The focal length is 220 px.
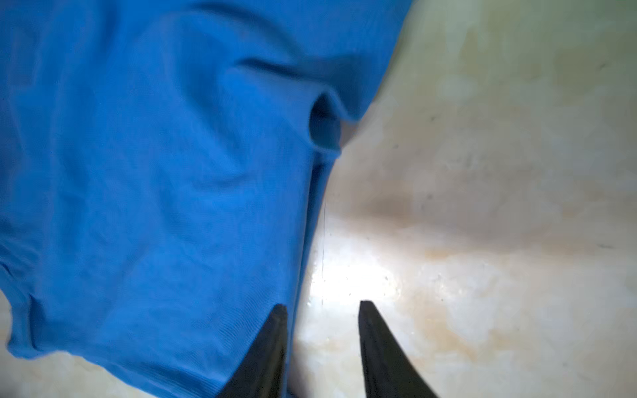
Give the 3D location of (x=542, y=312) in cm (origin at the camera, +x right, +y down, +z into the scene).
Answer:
(11.7, 5.9, 11.8)

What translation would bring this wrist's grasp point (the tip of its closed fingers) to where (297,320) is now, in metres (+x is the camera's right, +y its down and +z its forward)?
(-0.017, 0.035, 0.067)

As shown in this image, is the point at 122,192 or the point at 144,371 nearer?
the point at 122,192

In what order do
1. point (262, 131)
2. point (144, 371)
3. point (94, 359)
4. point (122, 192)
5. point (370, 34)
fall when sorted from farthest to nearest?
point (94, 359), point (144, 371), point (122, 192), point (262, 131), point (370, 34)

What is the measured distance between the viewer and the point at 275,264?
0.506 ft

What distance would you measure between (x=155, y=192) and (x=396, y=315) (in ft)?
0.629

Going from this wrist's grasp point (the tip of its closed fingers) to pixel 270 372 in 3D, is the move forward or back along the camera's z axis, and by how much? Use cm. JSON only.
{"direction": "back", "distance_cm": 2.8}

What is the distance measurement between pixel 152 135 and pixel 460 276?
22.3cm

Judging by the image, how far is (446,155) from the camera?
4.75 inches

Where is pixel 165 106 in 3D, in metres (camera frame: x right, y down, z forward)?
(-0.108, -0.057, 0.154)

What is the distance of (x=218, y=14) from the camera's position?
0.128m

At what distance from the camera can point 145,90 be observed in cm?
15.7

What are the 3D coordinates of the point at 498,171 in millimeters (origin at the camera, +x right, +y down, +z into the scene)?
(91, -11, 115)

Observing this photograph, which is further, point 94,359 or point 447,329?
point 94,359

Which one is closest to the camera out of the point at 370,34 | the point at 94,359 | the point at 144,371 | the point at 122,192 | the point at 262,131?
the point at 370,34

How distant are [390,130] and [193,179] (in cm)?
13.7

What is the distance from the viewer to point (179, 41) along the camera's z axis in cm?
13.5

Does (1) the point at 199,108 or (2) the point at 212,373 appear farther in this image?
(2) the point at 212,373

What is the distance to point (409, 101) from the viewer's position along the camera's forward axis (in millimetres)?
122

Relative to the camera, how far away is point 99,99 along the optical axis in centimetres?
17.1

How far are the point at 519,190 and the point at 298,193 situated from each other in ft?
0.387

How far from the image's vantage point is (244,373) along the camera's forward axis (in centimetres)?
6.0

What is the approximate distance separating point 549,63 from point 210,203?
0.203 meters

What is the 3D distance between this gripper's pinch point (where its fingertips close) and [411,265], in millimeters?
68

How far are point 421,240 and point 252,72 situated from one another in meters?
0.132

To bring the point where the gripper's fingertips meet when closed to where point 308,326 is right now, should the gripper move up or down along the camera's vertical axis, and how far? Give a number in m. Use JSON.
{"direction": "down", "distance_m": 0.038}

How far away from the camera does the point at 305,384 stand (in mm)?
167
